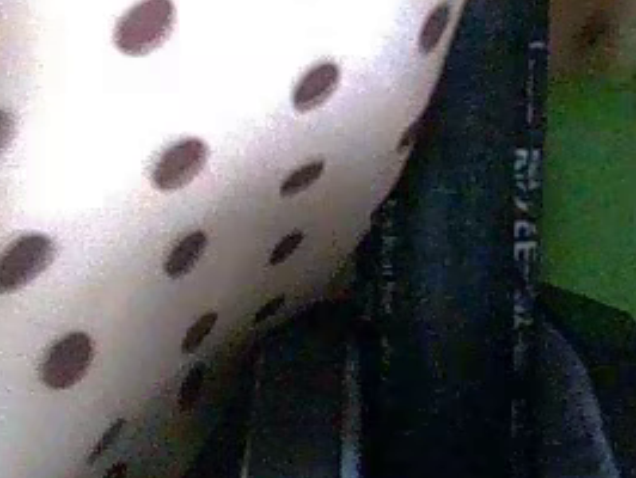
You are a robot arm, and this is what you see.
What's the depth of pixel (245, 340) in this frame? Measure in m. 0.089m
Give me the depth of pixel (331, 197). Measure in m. 0.082m
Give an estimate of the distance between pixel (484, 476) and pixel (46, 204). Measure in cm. 4.7cm
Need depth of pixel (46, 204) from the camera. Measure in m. 0.062m
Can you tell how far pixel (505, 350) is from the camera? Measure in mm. 85mm
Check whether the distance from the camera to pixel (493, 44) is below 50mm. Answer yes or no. no
